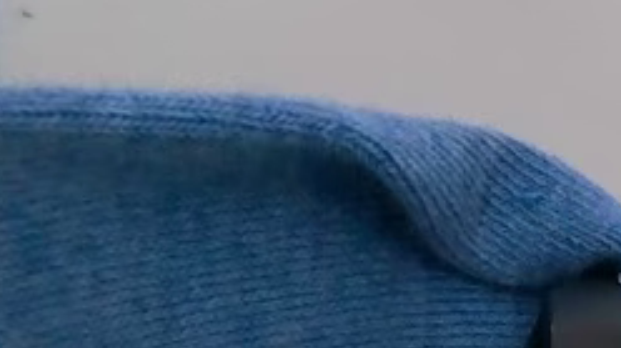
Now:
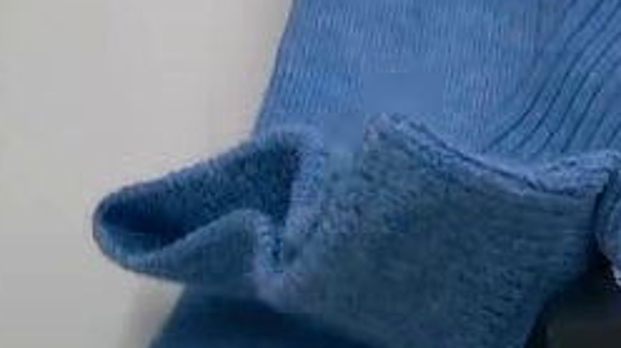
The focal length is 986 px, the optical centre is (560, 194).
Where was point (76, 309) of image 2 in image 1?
out of view
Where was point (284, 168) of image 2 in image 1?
moved
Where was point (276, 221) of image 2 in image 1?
moved
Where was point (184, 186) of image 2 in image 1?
moved
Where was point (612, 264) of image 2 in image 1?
on the gripper
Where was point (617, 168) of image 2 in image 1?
moved
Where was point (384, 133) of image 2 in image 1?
moved
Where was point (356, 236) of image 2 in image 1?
moved
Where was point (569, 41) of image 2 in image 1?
out of view
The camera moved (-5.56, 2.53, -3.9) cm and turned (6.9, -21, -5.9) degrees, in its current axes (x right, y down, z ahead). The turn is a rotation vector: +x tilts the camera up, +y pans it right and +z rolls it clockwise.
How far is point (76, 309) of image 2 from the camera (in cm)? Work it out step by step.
Match in image 1: out of view, so can't triangulate
Depth ≈ 12.5 cm
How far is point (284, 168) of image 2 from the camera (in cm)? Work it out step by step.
Match in image 1: it moved, so can't triangulate
Depth ≈ 9.8 cm
